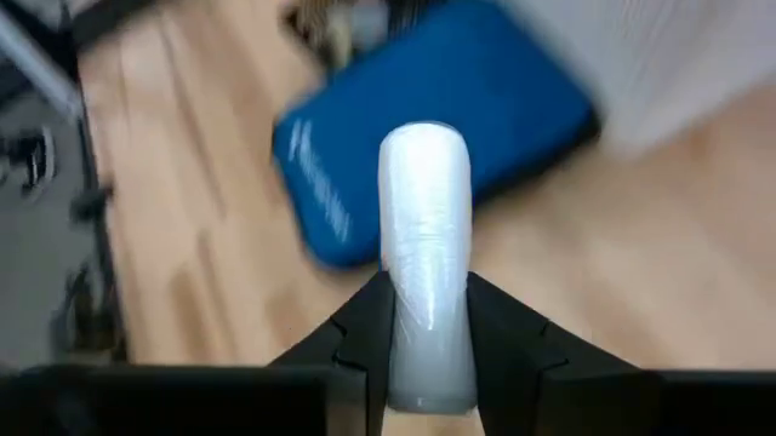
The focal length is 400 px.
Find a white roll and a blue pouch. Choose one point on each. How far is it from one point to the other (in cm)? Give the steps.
White roll: at (424, 176), depth ≈ 10.8 cm
Blue pouch: at (464, 74), depth ≈ 30.2 cm
Difference across the image ≈ 11.1 cm
Depth difference = 30.2 - 10.8 = 19.4 cm
Total distance = √(difference across the image² + depth difference²) = √(11.1² + 19.4²) = 22.4 cm
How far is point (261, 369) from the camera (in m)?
0.036
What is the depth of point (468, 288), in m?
0.094
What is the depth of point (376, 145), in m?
0.302
